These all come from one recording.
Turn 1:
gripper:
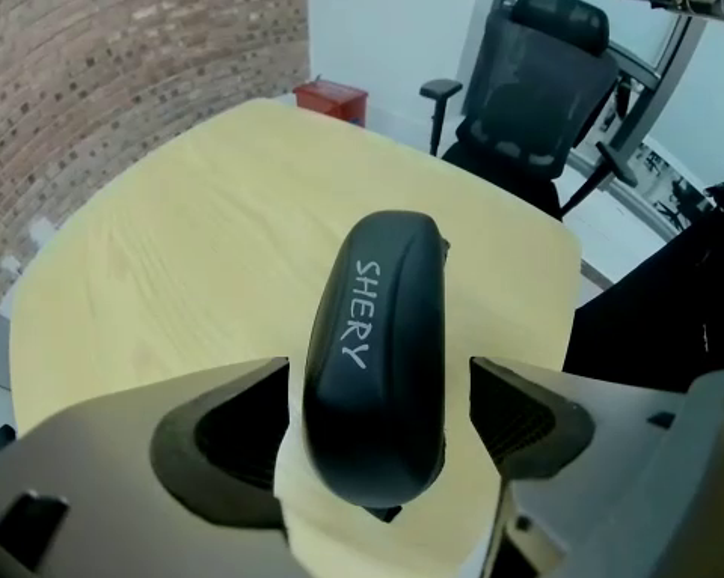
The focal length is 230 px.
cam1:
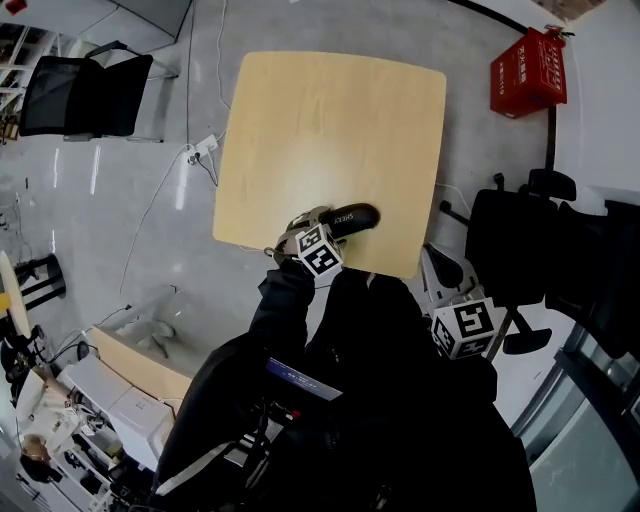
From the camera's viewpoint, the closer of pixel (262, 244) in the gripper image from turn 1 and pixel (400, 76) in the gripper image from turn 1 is pixel (262, 244) in the gripper image from turn 1.
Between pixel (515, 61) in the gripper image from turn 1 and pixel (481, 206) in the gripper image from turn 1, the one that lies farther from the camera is pixel (515, 61) in the gripper image from turn 1.
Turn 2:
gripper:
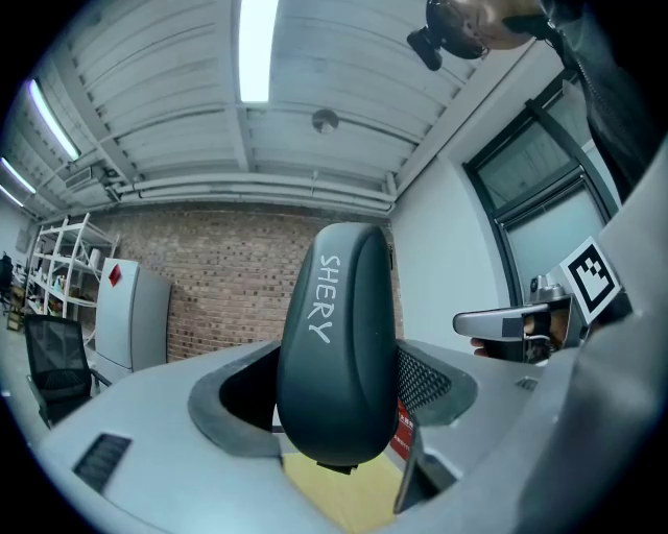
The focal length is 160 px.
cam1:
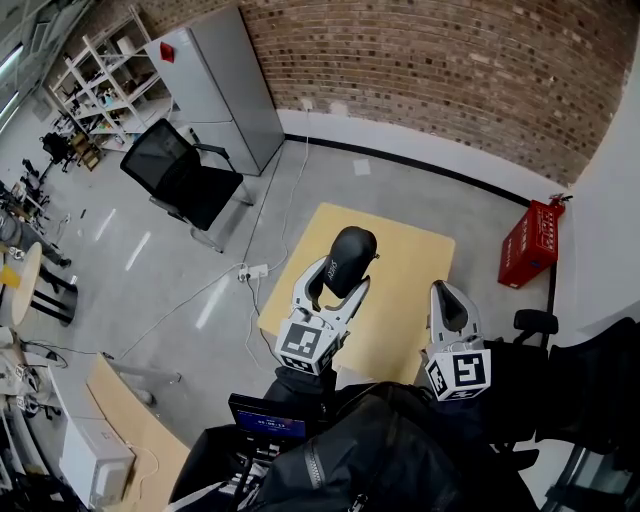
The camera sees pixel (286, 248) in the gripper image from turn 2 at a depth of 169 cm.
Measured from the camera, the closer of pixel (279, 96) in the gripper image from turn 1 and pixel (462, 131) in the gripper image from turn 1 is pixel (462, 131) in the gripper image from turn 1.
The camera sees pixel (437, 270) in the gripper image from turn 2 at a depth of 135 cm.
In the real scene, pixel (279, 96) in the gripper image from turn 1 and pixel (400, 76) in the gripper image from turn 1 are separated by 89 cm, point to point.
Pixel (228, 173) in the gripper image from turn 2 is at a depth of 129 cm.
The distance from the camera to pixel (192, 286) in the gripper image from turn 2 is 129 cm.
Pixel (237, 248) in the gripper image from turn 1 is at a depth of 19 cm.
